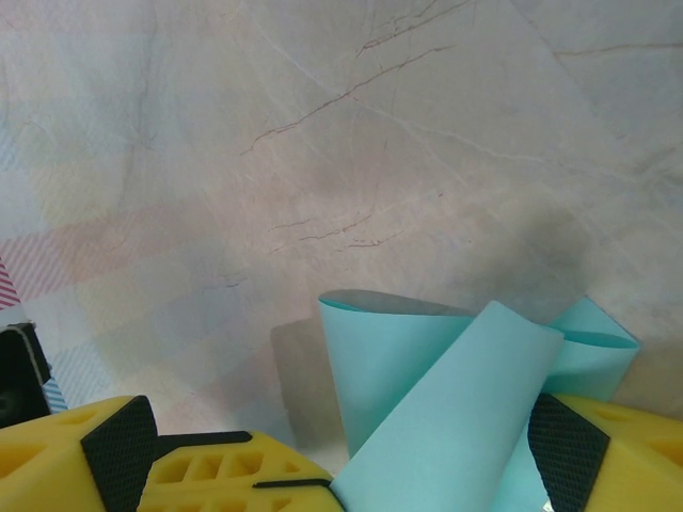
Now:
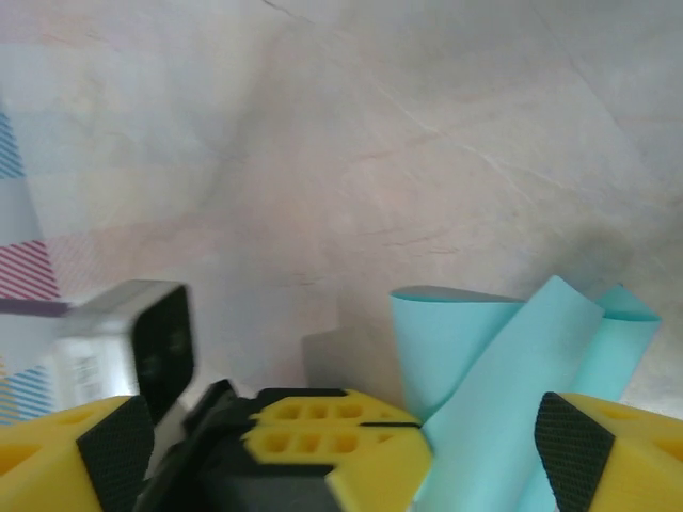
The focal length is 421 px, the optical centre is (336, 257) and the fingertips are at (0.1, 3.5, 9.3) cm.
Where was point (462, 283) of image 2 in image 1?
[390, 282]
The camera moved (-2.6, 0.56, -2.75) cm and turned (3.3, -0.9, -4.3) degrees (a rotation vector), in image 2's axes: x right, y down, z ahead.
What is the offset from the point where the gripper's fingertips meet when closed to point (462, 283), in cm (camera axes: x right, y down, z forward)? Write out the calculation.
Match in image 1: (390, 282)
Lens distortion: small
With the camera's turn undone = (390, 282) rotated by (-3.3, 0.9, 4.3) degrees = (394, 311)
Parallax in x = 394 - 462 = -68 px
Pixels from centre = 394 - 336 = 58 px
Depth = (focal length * move right - pixels from centre * move ahead) / parallax = (421 * (-2.6) - 58 * (-2.75)) / (-68) = (-1094.6 - (-159.5)) / (-68) = -935.1 / (-68) = 13.8 cm
Right of the camera = (x - centre x) * depth / focal length = (462 - 336) * 13.8 / 421 = 4.1 cm
Down from the camera = (y - centre y) * depth / focal length = (283 - 257) * 13.8 / 421 = 0.9 cm
Offset = (right, down, depth) - fingertips = (4.1, 0.9, 13.8) - (0.1, 3.5, 9.3) = (4.0, -2.6, 4.5) cm
Would the fingertips close on that exact spot? no
